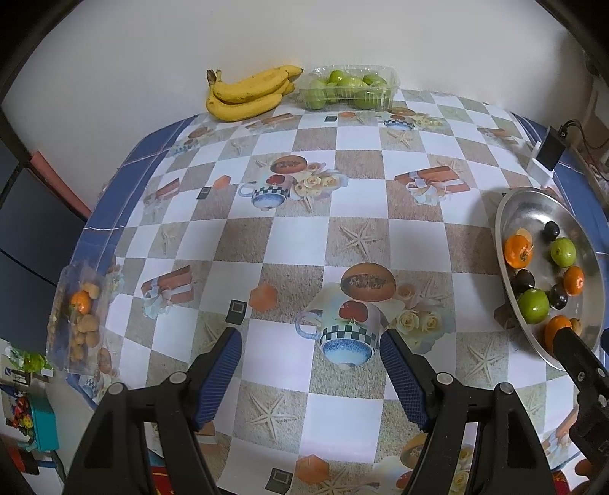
ok so pixel [295, 346] and pixel [302, 83], which one is further away from the camera in this shot -> Pixel [302, 83]
What is the Euclidean distance between pixel [211, 403] and pixel [227, 393] (centimeters)? -> 14.9cm
Find the real distance, not the image one, between pixel [198, 261] and pixel [450, 137]. In centimeters, please. -> 41.8cm
Check whether the distance from the camera to pixel [506, 261] is below 40cm. -> Yes
Where along the depth axis is pixel [198, 261], counting from the camera (centimeters)? -> 26.6cm
How far back is pixel [450, 137] relative to pixel [227, 393], as seen by the camera (centimeters)? -> 9.0cm
What is the depth value of pixel [211, 403] (centimeters)? -> 7.1cm
